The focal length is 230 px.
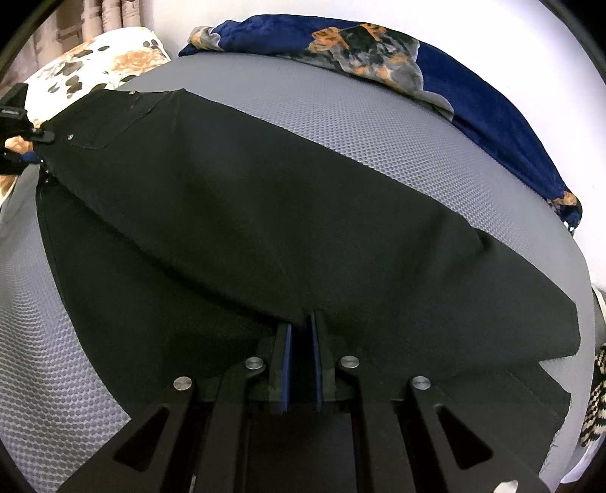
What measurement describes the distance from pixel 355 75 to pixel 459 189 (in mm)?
294

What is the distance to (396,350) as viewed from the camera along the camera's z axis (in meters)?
0.106

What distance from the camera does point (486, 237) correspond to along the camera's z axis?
145 mm

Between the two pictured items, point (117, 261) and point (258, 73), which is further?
point (258, 73)

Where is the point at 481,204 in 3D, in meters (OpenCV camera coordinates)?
(0.199, -0.057, 0.195)

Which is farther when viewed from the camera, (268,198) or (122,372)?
(268,198)

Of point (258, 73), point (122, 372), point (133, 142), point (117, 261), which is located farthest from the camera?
point (258, 73)

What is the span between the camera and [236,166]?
15.7 centimetres

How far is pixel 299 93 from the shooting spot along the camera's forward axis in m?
0.263

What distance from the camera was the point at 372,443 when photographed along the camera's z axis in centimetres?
3.9

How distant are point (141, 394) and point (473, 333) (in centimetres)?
19.7

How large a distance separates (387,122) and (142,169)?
278 mm

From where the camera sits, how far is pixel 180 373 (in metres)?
0.096

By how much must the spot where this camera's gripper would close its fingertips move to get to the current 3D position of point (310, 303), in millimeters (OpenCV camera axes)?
(3, -13, -15)

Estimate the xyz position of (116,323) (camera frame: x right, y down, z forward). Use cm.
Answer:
(-10.8, 3.9, 10.0)

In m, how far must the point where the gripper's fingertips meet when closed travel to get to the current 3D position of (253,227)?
0.060

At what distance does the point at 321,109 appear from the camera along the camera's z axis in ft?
0.796

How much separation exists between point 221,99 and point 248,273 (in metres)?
0.262

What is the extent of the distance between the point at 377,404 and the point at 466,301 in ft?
0.354

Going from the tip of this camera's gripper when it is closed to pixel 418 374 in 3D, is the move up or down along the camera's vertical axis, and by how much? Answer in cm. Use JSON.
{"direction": "down", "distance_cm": 2.6}

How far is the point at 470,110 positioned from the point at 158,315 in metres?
0.456

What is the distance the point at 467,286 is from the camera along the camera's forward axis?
124 millimetres

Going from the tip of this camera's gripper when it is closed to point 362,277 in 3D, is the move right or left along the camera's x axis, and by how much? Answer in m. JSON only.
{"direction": "right", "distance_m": 0.032}

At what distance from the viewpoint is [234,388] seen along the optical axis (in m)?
0.061

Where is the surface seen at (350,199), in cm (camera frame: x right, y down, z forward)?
(3.2, -3.8, 14.9)

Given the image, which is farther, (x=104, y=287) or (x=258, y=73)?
(x=258, y=73)

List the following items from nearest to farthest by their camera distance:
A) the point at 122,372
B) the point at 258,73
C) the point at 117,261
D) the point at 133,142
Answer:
the point at 122,372 < the point at 117,261 < the point at 133,142 < the point at 258,73
